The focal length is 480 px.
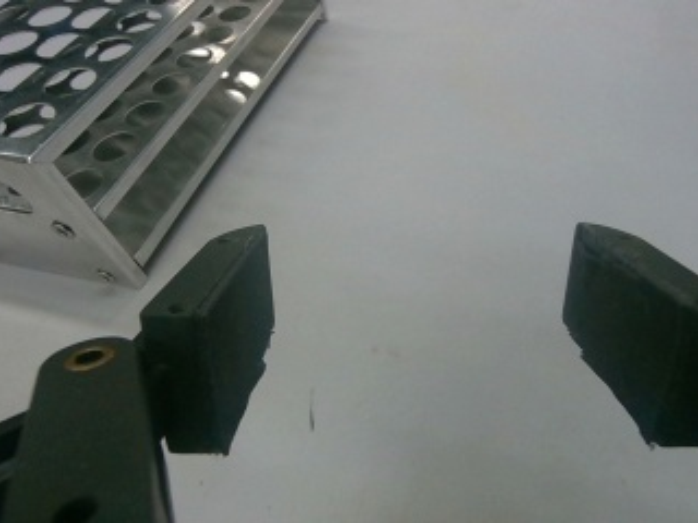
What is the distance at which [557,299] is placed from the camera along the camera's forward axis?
0.587ft

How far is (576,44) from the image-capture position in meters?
0.285

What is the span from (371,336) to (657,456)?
10.2 centimetres

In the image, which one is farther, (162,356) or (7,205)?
(7,205)

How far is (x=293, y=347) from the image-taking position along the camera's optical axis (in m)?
0.184

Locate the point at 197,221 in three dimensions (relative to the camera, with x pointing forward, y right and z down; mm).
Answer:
(236, -73, -20)

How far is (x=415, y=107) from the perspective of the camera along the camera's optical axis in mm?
268

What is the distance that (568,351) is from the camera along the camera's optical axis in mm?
166

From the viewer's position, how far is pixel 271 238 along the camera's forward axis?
22.2 cm

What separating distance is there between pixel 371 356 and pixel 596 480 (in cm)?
8.3

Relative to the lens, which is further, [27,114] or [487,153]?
[487,153]

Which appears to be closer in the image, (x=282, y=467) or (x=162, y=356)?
(x=162, y=356)

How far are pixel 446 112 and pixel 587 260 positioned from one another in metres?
0.194

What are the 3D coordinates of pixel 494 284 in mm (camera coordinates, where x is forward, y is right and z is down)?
(188, 59, 9)

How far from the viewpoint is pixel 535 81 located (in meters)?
0.268

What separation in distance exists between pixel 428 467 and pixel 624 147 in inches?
7.18

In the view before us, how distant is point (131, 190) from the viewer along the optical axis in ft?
0.737
